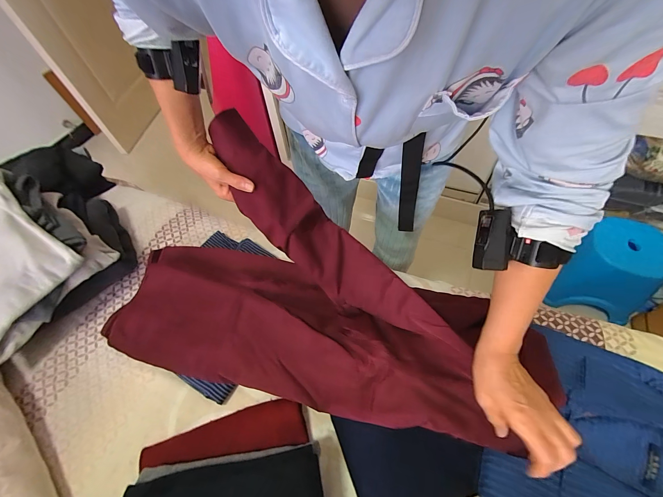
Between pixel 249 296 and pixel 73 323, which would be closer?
pixel 249 296

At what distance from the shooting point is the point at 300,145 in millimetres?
575

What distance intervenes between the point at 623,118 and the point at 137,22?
1.718 ft

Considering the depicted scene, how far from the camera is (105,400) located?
52.7cm

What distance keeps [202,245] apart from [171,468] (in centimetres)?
42.4

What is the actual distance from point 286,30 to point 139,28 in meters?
0.302

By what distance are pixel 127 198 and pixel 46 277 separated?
1.272ft

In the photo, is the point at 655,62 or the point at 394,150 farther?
the point at 394,150

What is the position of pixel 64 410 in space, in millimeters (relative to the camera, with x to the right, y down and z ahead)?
(-481, 292, 524)

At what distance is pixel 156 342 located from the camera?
1.749 ft

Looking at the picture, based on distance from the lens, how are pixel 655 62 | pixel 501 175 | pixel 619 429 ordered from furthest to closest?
pixel 619 429, pixel 501 175, pixel 655 62

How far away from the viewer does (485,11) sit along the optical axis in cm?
18.0

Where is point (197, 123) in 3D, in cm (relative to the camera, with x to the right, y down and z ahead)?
(-21.0, -19.6, 45.5)

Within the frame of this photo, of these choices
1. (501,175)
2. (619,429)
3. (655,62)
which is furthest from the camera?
(619,429)

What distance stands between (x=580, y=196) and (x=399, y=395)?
34.1 cm

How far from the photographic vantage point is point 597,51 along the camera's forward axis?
7.22 inches

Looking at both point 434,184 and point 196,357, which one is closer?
point 196,357

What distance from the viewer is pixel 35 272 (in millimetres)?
497

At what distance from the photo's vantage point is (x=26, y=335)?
0.529 metres

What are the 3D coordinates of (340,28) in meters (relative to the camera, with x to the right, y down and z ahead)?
(0.006, -0.163, 0.214)

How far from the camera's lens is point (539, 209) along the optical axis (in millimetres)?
309

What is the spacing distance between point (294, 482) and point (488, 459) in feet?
0.909

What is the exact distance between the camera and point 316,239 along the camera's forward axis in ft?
1.763
